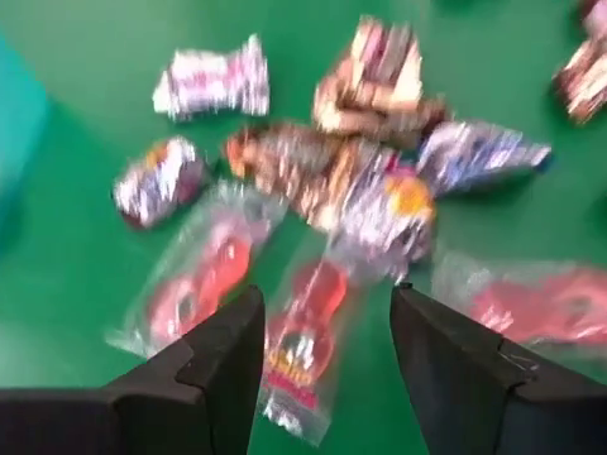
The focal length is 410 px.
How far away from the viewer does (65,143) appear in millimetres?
189

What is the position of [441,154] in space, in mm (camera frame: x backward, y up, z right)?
(-142, 25, 47)

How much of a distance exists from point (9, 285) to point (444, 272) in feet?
0.557

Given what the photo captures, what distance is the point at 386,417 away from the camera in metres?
0.123

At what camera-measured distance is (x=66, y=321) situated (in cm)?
15.2

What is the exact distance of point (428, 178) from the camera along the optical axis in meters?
0.140

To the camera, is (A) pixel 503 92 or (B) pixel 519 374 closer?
(B) pixel 519 374

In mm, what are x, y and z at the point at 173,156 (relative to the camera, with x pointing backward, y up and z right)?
(-159, 28, -51)

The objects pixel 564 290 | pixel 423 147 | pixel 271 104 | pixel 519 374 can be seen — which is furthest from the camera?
pixel 271 104

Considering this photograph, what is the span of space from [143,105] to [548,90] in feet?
0.563

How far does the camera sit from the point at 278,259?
0.148m

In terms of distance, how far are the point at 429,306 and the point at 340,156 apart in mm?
75

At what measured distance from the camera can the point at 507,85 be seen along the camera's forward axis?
162 mm

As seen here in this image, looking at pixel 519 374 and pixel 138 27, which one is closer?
pixel 519 374

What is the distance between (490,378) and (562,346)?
73 mm

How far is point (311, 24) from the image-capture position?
19.3 centimetres

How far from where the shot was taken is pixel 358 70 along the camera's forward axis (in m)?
0.156

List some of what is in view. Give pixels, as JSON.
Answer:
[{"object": "red clear-wrapped candy", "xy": [307, 333]}]
